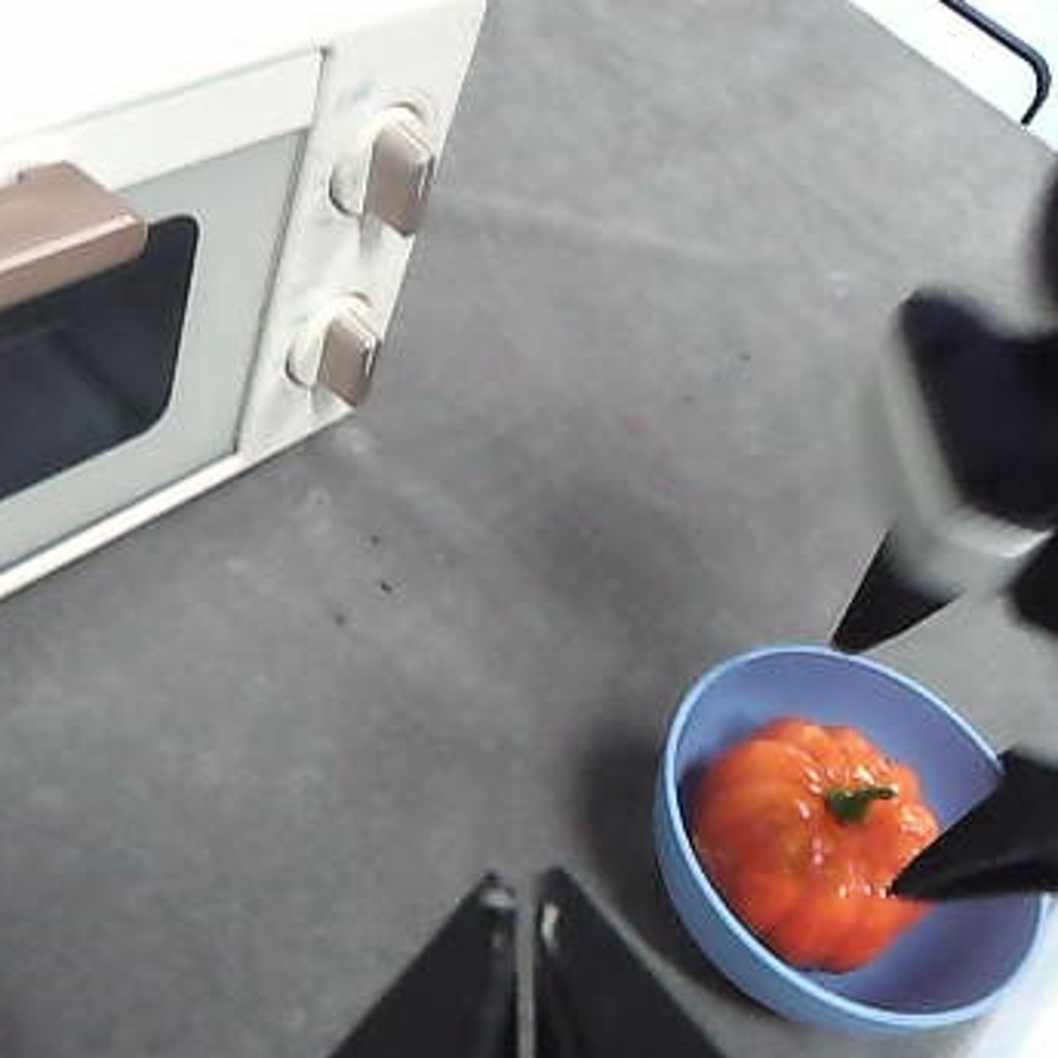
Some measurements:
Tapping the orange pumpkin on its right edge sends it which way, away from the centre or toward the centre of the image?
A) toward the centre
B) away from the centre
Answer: A)
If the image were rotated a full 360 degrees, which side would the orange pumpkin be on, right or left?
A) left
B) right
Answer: B)
